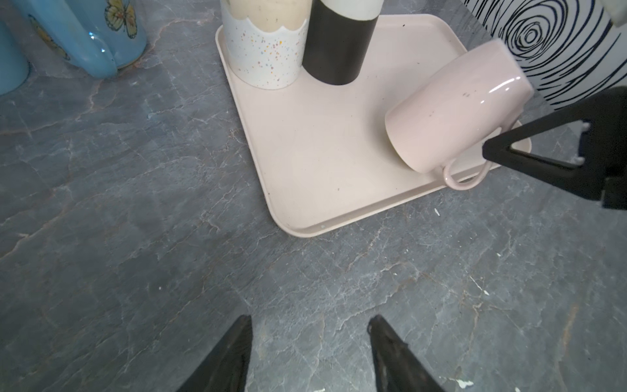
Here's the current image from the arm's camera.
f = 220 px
(1) Hey, the gripper's getting a bit close to the speckled mug located at x=264, y=56 — which way should it scoot sideways to back off?
Solution: right
(2) Horizontally in the frame, is the black mug located at x=343, y=21 to the right or left of the hand?
Solution: right
(3) Looking at this image, if the gripper moves 5.6 inches forward, will the fingertips stop short of the speckled mug located at x=264, y=56? Return a boolean.
Solution: True
